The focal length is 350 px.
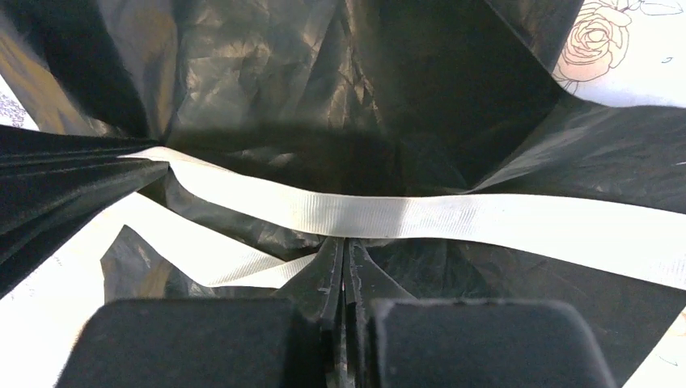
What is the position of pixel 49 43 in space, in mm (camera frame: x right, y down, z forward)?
(-120, -63, 140)

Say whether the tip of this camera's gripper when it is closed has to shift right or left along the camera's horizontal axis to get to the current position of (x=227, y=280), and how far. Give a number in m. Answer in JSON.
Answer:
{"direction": "left", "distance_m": 0.055}

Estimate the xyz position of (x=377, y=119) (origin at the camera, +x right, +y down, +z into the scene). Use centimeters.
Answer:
(1.3, -3.2, 14.3)

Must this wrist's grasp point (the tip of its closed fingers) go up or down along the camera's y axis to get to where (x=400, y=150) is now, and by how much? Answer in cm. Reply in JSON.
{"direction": "up", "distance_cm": 3.8}

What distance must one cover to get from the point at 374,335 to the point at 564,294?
0.140 m

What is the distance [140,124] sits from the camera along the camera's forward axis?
0.521 ft

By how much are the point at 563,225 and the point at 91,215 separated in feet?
0.585

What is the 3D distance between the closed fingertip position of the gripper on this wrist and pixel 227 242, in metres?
0.056

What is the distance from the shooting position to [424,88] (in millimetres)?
136

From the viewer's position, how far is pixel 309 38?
0.141 metres

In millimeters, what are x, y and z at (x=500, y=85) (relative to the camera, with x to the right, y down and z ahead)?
(58, -42, 131)

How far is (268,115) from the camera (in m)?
0.154

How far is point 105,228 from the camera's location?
0.652ft

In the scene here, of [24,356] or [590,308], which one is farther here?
[24,356]

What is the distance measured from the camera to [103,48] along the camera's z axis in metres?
0.145

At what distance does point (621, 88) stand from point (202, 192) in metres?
0.165

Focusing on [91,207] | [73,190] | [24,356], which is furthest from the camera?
[24,356]

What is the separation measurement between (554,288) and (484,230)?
39 millimetres

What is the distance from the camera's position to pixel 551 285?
143 millimetres

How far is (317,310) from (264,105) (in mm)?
108

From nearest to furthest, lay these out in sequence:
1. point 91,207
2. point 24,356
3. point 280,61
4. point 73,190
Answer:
point 73,190, point 91,207, point 280,61, point 24,356

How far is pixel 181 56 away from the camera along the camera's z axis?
0.152 metres

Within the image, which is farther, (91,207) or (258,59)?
(258,59)

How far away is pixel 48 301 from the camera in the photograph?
0.784 feet

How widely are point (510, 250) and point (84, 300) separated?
0.259 meters

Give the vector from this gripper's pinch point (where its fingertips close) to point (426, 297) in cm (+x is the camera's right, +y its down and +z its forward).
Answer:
(3.7, 2.6, 0.6)

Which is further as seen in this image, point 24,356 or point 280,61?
point 24,356
